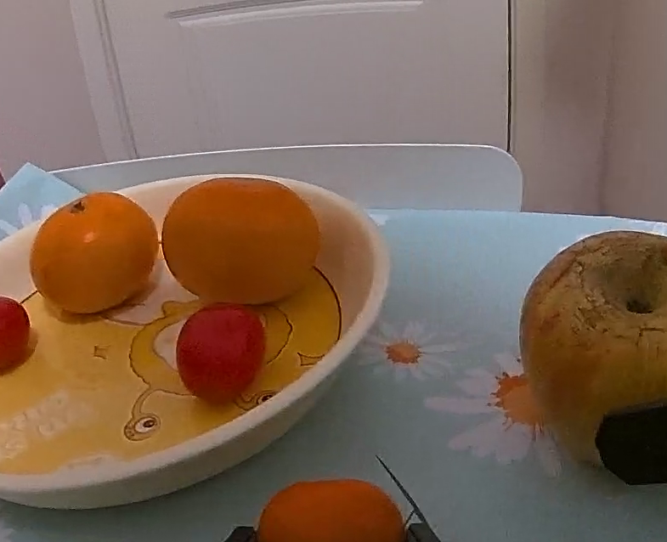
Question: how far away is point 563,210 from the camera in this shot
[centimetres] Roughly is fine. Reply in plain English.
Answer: Along the camera's viewing axis, point 563,210 is 124 cm out.

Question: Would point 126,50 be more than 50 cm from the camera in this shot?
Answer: Yep

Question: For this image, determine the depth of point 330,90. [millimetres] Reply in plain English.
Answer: The distance from the camera to point 330,90 is 1185 mm.

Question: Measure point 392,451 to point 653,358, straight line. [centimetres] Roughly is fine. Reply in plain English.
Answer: The 3D distance between point 392,451 and point 653,358 comes to 9 cm.

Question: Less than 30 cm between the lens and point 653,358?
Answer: Yep

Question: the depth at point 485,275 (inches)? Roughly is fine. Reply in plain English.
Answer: The depth of point 485,275 is 11 in.

